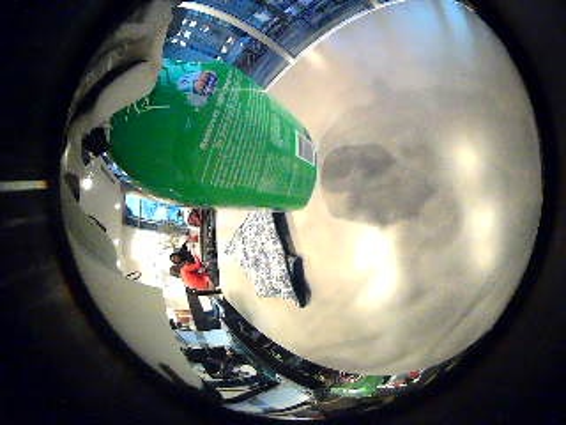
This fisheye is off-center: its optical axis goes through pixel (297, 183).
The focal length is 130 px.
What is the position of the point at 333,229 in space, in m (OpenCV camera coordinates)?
(0.050, 0.084, 0.204)

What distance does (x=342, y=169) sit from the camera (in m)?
0.218

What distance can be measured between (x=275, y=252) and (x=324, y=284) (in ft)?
0.364

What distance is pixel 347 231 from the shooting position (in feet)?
0.615

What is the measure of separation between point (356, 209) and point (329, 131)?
156mm

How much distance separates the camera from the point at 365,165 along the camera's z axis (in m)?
0.192

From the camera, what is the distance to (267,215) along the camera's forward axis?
0.273m

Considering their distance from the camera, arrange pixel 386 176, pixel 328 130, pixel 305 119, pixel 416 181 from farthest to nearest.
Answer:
pixel 305 119 → pixel 328 130 → pixel 386 176 → pixel 416 181

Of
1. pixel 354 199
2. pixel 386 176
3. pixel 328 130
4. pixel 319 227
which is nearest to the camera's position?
pixel 386 176

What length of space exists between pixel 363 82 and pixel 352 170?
18.7 centimetres

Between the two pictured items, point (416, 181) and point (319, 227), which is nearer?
point (416, 181)

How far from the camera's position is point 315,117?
29.0 centimetres

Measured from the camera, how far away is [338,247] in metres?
0.190

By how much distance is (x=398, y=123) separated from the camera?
0.165 metres

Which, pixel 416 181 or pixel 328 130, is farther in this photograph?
pixel 328 130

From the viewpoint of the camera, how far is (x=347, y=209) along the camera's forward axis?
19.6 centimetres

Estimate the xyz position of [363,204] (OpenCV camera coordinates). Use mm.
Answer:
(89, 40, 181)

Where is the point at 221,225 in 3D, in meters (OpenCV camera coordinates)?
(-0.403, 0.244, 0.581)

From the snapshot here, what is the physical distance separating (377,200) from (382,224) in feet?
0.106

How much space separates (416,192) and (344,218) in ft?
0.363

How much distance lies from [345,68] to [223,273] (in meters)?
0.915

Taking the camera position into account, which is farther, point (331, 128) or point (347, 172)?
point (331, 128)

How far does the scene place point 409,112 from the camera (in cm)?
15.4
